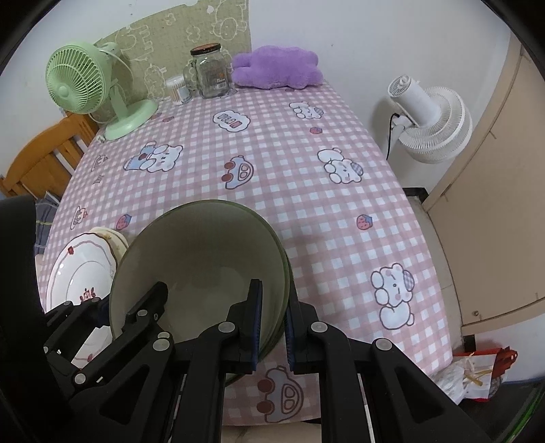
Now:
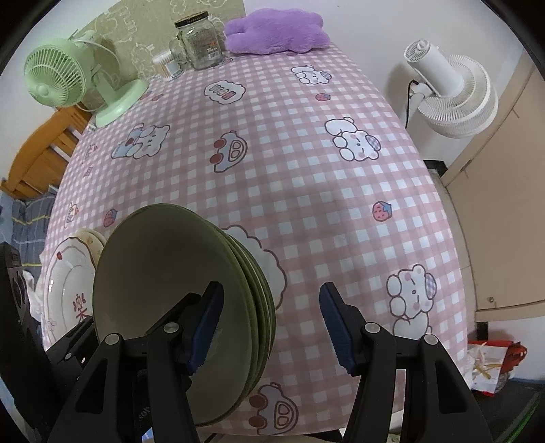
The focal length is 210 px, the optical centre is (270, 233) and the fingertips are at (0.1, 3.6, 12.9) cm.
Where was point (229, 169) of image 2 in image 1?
[239, 187]
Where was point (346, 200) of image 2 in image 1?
[335, 214]
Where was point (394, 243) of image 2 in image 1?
[375, 246]
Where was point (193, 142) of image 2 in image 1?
[205, 162]
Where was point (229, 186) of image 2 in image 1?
[239, 200]
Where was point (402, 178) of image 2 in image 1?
[380, 196]
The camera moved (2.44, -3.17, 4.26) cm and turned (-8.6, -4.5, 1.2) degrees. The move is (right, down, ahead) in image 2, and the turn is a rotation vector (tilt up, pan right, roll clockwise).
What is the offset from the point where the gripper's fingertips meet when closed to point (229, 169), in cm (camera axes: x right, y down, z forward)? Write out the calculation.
In image 1: (239, 187)
Lens distortion: small
With the camera's turn undone = (239, 187) rotated by (8.6, 4.5, -1.2) degrees = (253, 154)
Disparity in x = 253 − 229 = 24 px
Pixels from centre = 253 − 270 = -17 px
Depth = (focal length × move right − pixels from centre × move ahead) ÷ disparity = (210 × 2.44 − (-17) × 4.26) ÷ 24 = (512.4 − (-72.42)) ÷ 24 = 584.82 ÷ 24 = 24.4 cm
Right of the camera ≈ -5.0 cm
Down from the camera ≈ -7.7 cm
From the fingertips = (right, down, depth) − fingertips = (-5.0, -7.7, 24.4) − (0.1, 3.6, 12.9) = (-5.1, -11.3, 11.5) cm
Between the fingers? no
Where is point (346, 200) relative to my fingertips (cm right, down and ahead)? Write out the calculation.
In image 1: (335, 214)
Lens distortion: small
With the camera's turn undone = (335, 214) rotated by (8.6, 4.5, -1.2) degrees = (355, 179)
Disparity in y = 179 − 200 = -21 px
Pixels from centre = 179 − 233 = -54 px
Depth = (focal length × move down − pixels from centre × move ahead) ÷ disparity = (210 × (-3.17) − (-54) × 4.26) ÷ (-21) = (-665.7 − (-230.04)) ÷ (-21) = -435.66 ÷ (-21) = 20.7 cm
Right of the camera ≈ 8.0 cm
Down from the camera ≈ -3.4 cm
From the fingertips = (right, down, depth) − fingertips = (8.0, -3.4, 20.7) − (0.1, 3.6, 12.9) = (7.9, -7.0, 7.8) cm
Between the fingers? no
